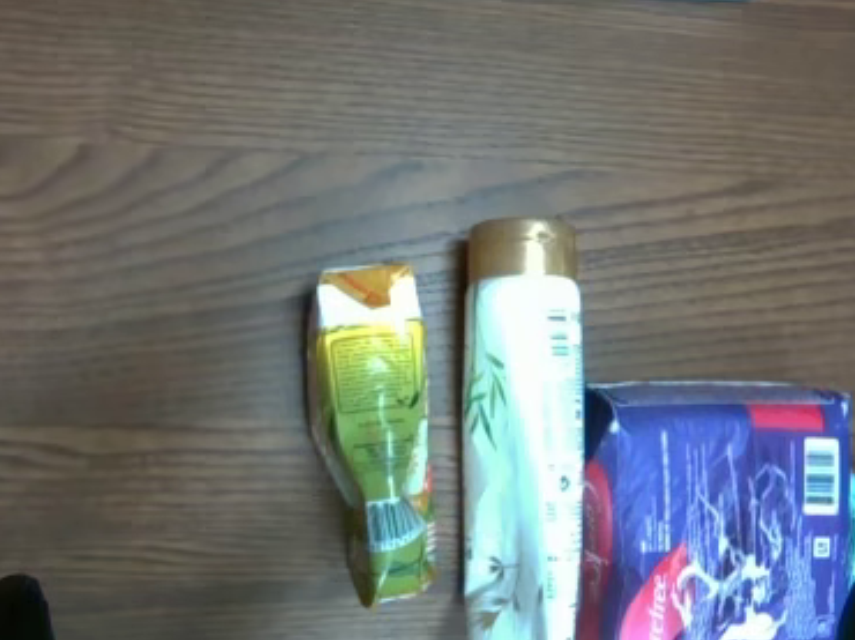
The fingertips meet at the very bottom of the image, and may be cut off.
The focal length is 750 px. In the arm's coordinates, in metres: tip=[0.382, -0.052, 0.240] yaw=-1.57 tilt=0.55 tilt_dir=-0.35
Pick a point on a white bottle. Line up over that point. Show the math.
White bottle: pixel (523, 350)
Spot straight below the gripper: (312, 462)
Offset right in the image ≈ 0.081 m
Offset up in the image ≈ 0.050 m
Image right, in the arm's axes = (cos(yaw), sin(yaw)) = (cos(-1.57), sin(-1.57)) = (0.001, -1.000)
Image up, in the arm's axes = (-sin(yaw), cos(yaw)) = (1.000, 0.001)
Move = offset right × image right + offset up × image up = 0.081 × (0.001, -1.000) + 0.050 × (1.000, 0.001) = (0.050, -0.081) m
New position = tip + move = (0.382, -0.052) + (0.050, -0.081) = (0.432, -0.133) m
Length of the move = √(0.050² + (-0.081)²) = 0.095 m
Lined up before the move (within 0.02 m)? 0.095 ≥ 0.02, so no
